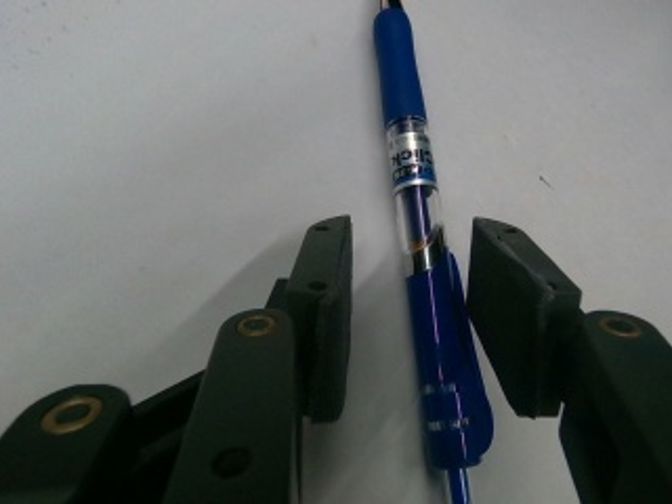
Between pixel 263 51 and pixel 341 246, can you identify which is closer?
pixel 341 246

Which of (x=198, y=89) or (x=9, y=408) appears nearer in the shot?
(x=9, y=408)

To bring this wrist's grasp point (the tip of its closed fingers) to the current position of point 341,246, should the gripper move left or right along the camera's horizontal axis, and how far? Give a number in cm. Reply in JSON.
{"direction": "left", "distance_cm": 2.0}

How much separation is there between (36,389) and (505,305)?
92 mm

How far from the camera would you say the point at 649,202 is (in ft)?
0.479

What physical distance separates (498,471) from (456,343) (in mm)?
39

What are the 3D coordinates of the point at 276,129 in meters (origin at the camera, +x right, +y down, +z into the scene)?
(-0.016, -0.033, 0.125)

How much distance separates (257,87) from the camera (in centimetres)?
12.8

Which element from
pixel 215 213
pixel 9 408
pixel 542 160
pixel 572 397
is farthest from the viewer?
pixel 542 160

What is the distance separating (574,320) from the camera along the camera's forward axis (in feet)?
0.231

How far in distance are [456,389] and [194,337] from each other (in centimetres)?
5.7

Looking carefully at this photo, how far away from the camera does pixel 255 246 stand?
11.2 cm

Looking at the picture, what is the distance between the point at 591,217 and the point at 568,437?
92 mm

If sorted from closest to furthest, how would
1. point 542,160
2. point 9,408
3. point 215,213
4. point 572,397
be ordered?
point 572,397 → point 9,408 → point 215,213 → point 542,160

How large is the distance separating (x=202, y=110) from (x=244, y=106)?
0.42 inches

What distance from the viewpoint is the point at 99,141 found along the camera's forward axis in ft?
0.371

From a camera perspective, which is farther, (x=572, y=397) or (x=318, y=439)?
(x=318, y=439)

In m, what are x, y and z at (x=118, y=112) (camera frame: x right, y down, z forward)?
(-0.053, -0.034, 0.117)

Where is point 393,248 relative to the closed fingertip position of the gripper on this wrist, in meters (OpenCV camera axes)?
(-0.005, -0.003, 0.010)

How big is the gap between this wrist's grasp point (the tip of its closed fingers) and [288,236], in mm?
33

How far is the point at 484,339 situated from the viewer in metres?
0.092

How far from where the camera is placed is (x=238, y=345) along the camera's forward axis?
0.217ft

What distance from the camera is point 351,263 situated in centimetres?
10.8

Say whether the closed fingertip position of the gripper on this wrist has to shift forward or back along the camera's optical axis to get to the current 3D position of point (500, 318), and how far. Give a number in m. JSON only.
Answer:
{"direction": "back", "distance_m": 0.026}

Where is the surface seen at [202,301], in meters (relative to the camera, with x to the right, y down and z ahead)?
(-0.030, 0.011, 0.106)

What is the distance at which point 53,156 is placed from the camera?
110 mm

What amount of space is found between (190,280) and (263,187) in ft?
0.096
